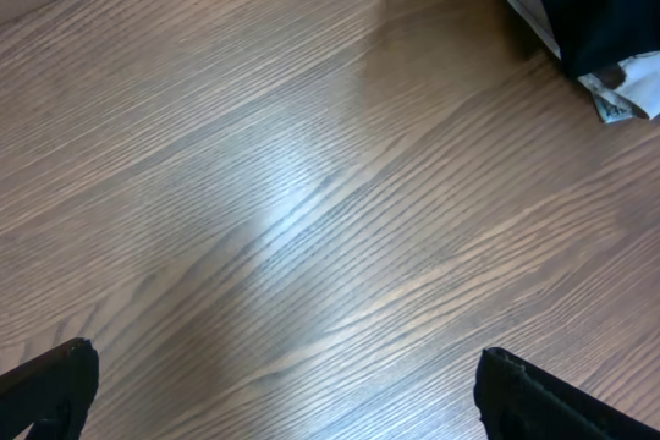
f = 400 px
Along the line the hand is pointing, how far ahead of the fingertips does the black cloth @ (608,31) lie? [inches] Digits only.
11.2
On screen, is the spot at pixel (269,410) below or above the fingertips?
below
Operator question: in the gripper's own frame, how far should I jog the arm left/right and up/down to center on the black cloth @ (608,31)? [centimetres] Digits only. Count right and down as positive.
25.7, -7.0
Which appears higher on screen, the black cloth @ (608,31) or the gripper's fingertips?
the black cloth @ (608,31)
